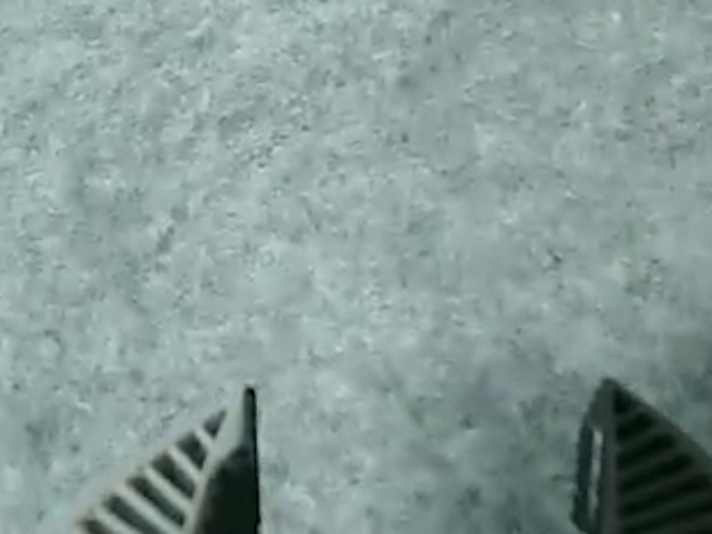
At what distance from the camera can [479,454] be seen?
0.177 metres

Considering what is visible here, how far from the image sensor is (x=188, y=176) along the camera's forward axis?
0.217 meters

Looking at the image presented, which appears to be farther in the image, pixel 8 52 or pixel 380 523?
pixel 8 52

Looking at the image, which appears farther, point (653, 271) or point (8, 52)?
point (8, 52)

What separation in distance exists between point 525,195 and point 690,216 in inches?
1.16

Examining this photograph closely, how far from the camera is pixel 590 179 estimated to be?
0.629ft

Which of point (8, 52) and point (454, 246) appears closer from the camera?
point (454, 246)

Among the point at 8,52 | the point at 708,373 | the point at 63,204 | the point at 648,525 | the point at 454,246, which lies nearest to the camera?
the point at 648,525

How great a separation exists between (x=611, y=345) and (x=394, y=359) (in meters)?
0.038

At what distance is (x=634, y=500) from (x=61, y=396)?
0.131 metres

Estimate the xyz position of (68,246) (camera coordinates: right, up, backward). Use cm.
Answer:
(-6.0, 0.4, -21.8)

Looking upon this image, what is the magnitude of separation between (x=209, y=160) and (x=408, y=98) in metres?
0.043

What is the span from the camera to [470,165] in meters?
0.200

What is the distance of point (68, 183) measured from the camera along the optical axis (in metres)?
0.225

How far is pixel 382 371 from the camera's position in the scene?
7.39 inches

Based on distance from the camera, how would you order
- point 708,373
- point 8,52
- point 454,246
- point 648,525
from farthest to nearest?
1. point 8,52
2. point 454,246
3. point 708,373
4. point 648,525

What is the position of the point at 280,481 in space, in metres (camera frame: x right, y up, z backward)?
(-0.013, -0.038, -0.184)

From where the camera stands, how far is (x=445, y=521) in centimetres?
17.4

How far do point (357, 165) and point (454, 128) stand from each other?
2.1 centimetres

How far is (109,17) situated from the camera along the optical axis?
9.53 inches

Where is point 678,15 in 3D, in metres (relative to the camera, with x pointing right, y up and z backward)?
(0.063, 0.049, -0.201)

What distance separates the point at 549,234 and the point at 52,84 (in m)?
0.121

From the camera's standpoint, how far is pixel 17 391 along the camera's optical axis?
0.680 feet
